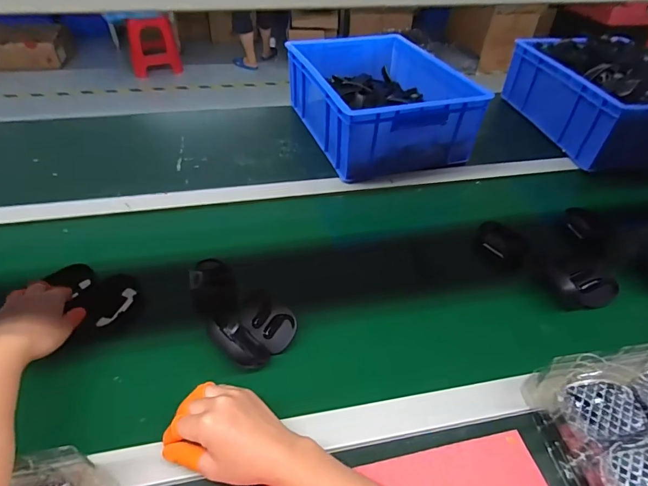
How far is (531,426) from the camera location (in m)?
0.457

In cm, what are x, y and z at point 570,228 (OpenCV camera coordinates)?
(43.2, -2.7, 70.7)

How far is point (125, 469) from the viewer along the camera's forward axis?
0.389 m

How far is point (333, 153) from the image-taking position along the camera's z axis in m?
0.791

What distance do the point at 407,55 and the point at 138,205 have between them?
723 millimetres

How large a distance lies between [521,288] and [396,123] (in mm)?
353

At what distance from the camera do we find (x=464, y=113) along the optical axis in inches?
29.49

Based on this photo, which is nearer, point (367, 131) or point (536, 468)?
point (536, 468)

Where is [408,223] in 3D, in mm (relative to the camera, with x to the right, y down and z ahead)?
(173, -41, 826)

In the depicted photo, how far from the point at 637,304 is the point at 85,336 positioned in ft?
2.618

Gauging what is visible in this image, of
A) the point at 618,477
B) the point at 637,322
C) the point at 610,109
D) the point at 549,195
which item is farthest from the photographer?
the point at 549,195

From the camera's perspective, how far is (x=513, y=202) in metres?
0.854

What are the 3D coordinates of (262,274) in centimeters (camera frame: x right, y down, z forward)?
(-9.7, 4.9, 62.0)

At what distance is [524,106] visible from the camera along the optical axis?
3.335ft

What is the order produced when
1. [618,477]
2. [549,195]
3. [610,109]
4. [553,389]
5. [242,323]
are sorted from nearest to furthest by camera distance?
[618,477] → [553,389] → [242,323] → [610,109] → [549,195]

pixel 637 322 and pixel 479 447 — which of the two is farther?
pixel 637 322

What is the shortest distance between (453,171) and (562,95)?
0.326 m

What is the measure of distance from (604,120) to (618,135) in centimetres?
7.8

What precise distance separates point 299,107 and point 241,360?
0.678 metres

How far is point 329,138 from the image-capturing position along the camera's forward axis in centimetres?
80.5

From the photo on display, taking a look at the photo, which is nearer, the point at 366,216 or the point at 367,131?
the point at 367,131

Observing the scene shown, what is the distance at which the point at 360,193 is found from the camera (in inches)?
31.18

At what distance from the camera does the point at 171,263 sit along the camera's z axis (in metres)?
0.577
